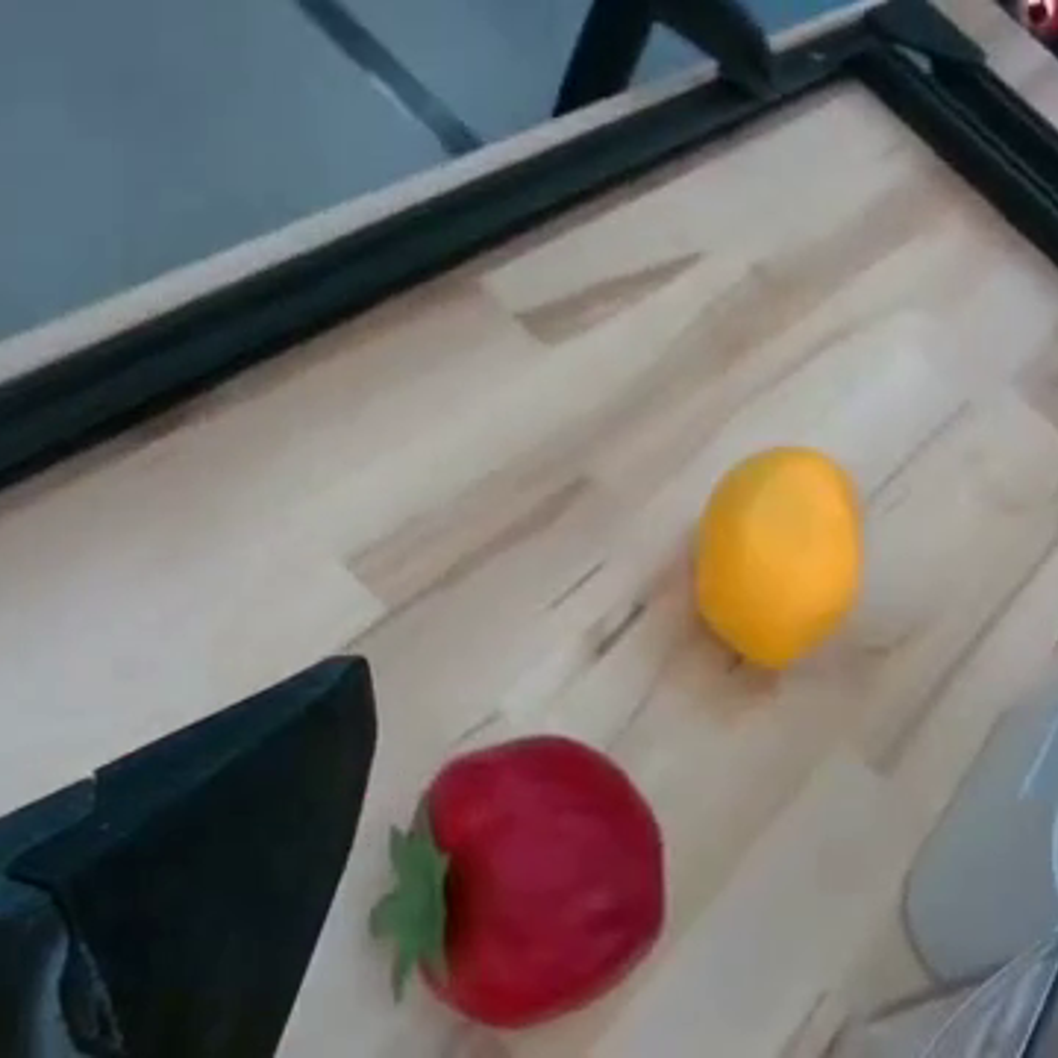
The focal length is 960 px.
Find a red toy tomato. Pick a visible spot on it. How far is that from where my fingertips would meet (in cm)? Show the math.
Where the fingertips would meet: at (727, 705), depth ≈ 11.0 cm
Red toy tomato: at (521, 909), depth ≈ 21.2 cm
Forward = object depth - fingertip depth = 21.2 - 11.0 = 10.2 cm
Right of the fingertips ≈ -3.6 cm
Down from the fingertips ≈ 6.3 cm
Total distance = sqrt(forward^2 + right^2 + down^2) = sqrt(10.2^2 + (-3.6)^2 + 6.3^2) = 12.5 cm
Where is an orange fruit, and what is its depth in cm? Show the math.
Pixel: (777, 548)
Edges: (777, 451), (777, 668)
Span in the image = 668 - 451 = 217 px
Physical span ≈ 7.1 cm
Distance = focal length * physical span / span in the image = 960 * 7.1 / 217 = 31.4 cm
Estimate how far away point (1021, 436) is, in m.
0.44
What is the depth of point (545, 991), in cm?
21.5
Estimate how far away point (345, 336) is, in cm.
33.6
